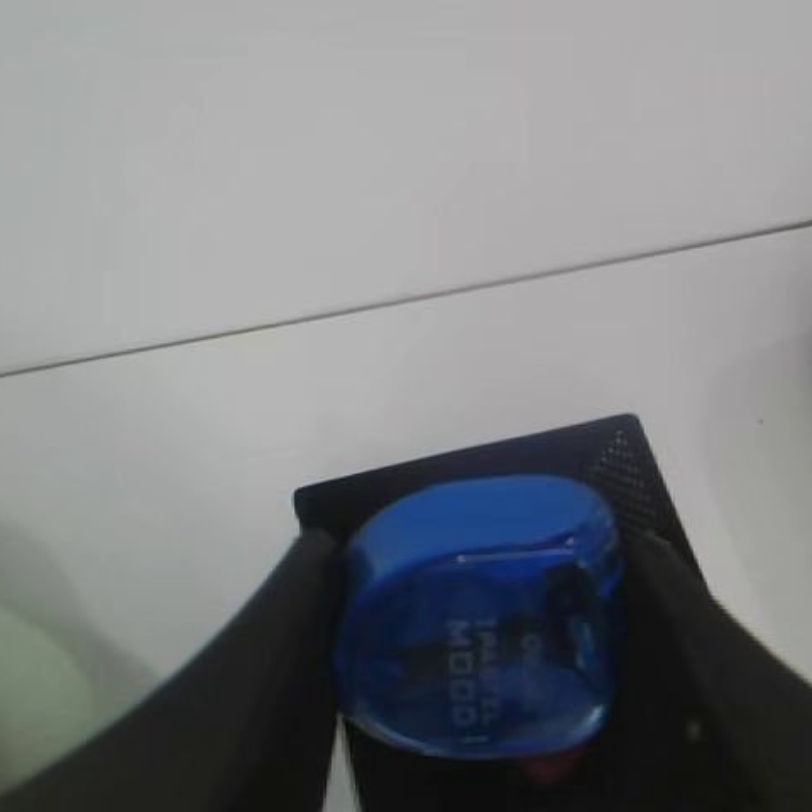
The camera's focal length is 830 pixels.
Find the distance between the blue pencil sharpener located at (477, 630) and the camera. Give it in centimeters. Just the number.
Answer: 10.2
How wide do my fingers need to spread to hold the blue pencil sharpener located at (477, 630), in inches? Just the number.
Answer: 1.4
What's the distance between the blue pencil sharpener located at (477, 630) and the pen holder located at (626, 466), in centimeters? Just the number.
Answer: 6.8
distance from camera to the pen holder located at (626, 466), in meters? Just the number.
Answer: 0.162
